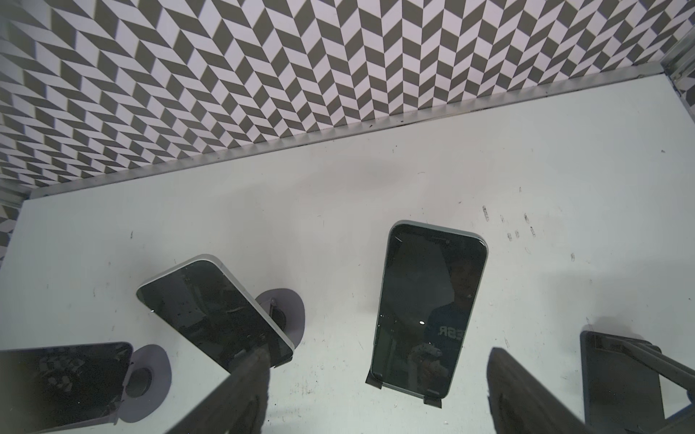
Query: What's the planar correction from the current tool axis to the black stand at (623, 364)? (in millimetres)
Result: 278 to the right / 152 down
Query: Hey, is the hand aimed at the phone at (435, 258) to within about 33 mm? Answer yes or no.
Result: no
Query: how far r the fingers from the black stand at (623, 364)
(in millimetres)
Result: 336
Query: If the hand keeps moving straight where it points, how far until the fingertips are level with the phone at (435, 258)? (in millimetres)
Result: 91
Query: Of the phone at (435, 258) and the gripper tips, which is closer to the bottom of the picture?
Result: the gripper tips
